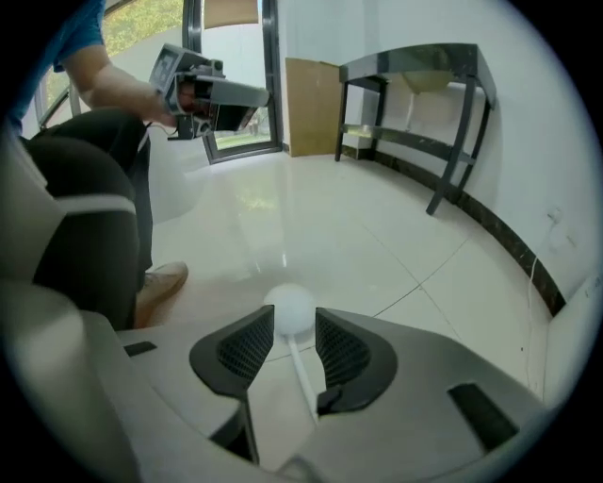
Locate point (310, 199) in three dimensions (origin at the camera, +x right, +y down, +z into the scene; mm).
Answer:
(52, -183, 687)

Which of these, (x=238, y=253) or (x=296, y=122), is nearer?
(x=238, y=253)

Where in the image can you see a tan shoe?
(159,278)

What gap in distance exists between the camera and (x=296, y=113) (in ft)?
3.759

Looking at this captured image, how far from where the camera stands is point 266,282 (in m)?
0.355

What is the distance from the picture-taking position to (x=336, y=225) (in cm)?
53.1

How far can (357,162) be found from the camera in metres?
1.286

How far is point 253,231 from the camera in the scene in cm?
50.9

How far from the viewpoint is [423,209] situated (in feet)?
2.098

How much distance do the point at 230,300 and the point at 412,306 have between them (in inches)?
18.07

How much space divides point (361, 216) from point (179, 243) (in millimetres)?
756

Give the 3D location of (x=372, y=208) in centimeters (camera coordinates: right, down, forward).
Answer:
(34.7, -13.2, 62.9)

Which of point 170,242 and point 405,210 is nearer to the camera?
point 170,242

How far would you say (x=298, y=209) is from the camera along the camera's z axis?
615mm

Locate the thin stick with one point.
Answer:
(300, 373)

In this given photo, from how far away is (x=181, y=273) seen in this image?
344 millimetres

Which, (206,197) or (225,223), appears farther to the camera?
(206,197)

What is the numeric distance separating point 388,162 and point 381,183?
1.977 feet

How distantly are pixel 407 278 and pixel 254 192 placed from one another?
2.592 ft
